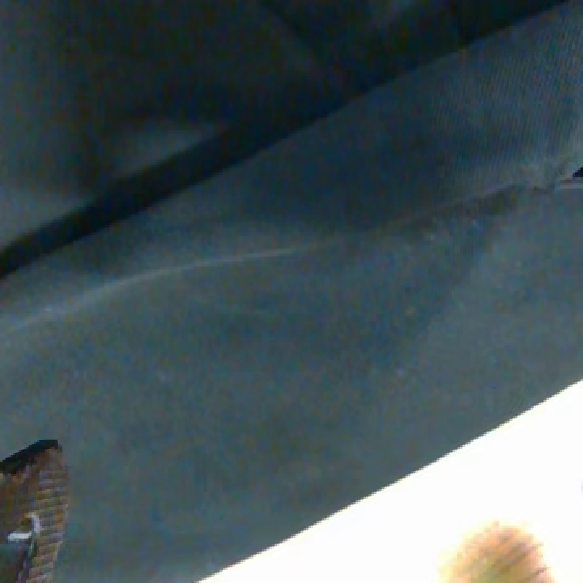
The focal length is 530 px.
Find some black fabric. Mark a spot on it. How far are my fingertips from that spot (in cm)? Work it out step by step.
Where the fingertips would meet: pixel (321, 482), depth ≈ 9.5 cm
Black fabric: pixel (259, 347), depth ≈ 16.8 cm
Forward = object depth - fingertip depth = 16.8 - 9.5 = 7.3 cm
Right of the fingertips ≈ -2.0 cm
Down from the fingertips ≈ -1.6 cm
Total distance = √(forward² + right² + down²) = √(7.3² + (-2.0)² + (-1.6)²) = 7.7 cm
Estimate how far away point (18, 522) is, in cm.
8.3
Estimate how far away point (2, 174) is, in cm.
15.3
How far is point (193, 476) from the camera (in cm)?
18.5
